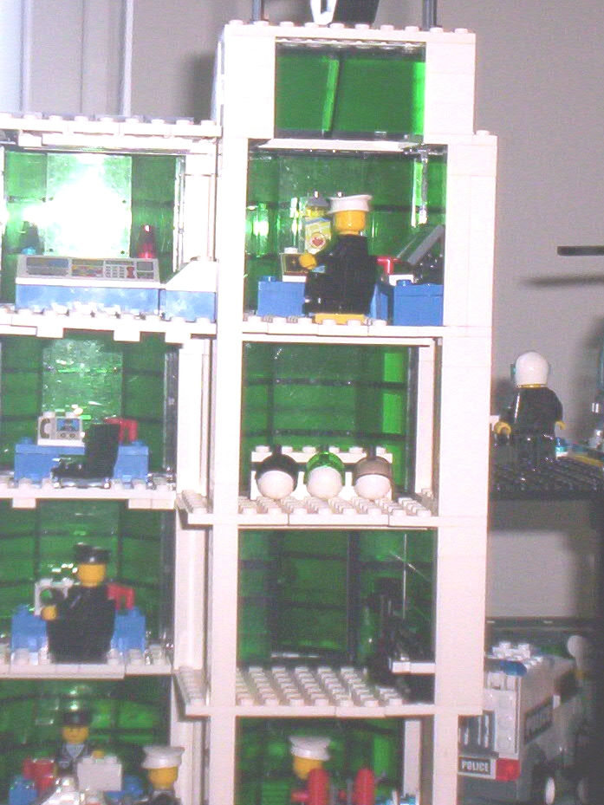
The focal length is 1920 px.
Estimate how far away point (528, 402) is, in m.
0.691
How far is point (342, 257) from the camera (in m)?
0.624
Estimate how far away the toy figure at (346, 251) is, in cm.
63.4
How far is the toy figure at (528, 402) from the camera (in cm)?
69.9
